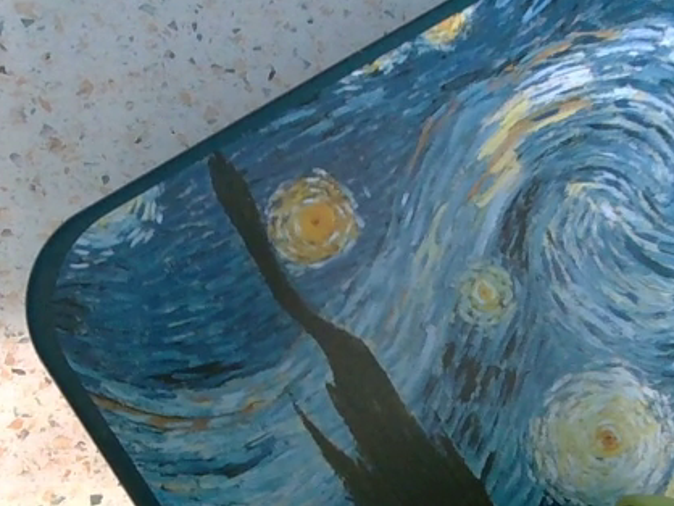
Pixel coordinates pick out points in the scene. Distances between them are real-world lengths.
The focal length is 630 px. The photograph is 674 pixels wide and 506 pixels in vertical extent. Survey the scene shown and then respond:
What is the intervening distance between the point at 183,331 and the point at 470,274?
42 millimetres

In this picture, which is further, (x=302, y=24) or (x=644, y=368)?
(x=302, y=24)

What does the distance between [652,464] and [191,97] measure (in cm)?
12.8

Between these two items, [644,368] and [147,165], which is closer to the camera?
[644,368]

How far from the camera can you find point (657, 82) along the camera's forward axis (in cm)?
10.0

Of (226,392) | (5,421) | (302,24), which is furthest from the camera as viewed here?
(302,24)

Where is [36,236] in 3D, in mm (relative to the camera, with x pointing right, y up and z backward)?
(-73, 4, -148)

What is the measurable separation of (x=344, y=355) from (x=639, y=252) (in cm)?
4.8

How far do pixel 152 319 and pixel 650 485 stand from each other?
0.255 feet

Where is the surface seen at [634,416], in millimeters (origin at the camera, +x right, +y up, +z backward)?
(45, -25, -96)

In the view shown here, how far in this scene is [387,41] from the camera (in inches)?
3.72

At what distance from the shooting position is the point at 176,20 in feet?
0.529

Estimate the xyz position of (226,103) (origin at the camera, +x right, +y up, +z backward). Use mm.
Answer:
(-29, 38, -162)

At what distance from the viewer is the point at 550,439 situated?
0.093m

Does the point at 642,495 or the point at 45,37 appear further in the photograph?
the point at 45,37

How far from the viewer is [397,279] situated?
0.090m

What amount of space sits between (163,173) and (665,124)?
75 mm

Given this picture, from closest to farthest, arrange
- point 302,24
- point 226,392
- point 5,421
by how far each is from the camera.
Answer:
point 226,392 → point 5,421 → point 302,24

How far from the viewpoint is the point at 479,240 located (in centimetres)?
9.3

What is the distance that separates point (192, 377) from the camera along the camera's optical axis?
0.083 meters

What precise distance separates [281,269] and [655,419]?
0.061 metres

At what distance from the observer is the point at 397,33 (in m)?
0.095

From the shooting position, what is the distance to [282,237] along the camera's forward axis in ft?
0.287
